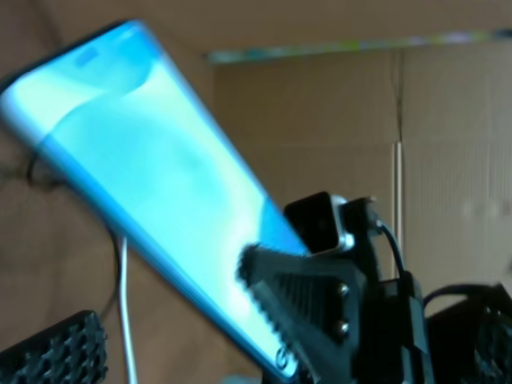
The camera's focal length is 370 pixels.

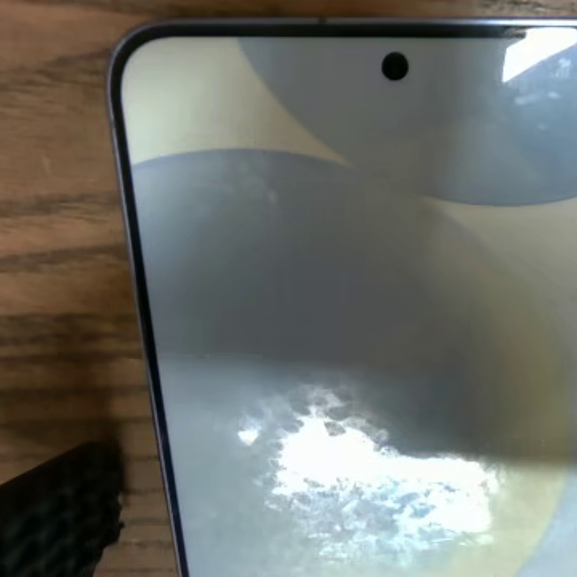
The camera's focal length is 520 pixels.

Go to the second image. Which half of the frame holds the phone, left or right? Right
